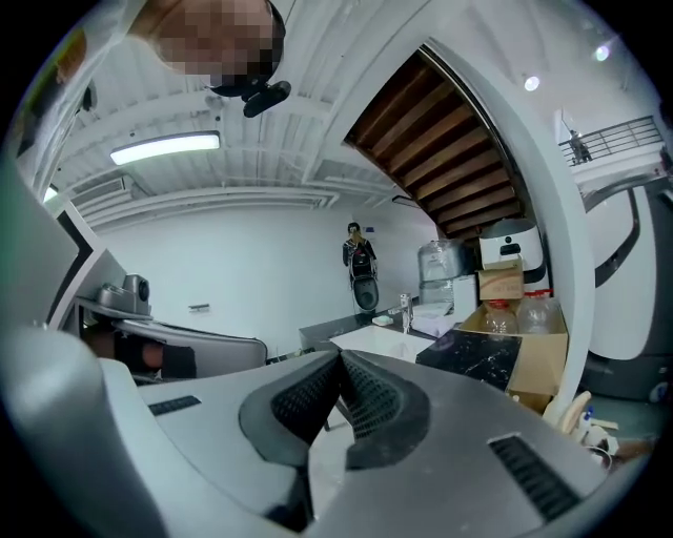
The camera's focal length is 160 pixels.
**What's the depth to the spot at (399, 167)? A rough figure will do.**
Estimated at 1.74 metres.

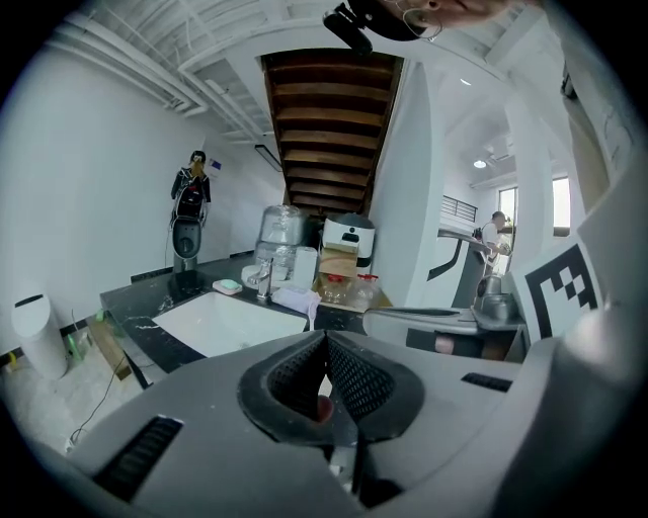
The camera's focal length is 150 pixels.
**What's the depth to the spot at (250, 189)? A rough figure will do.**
Estimated at 3.22 metres.

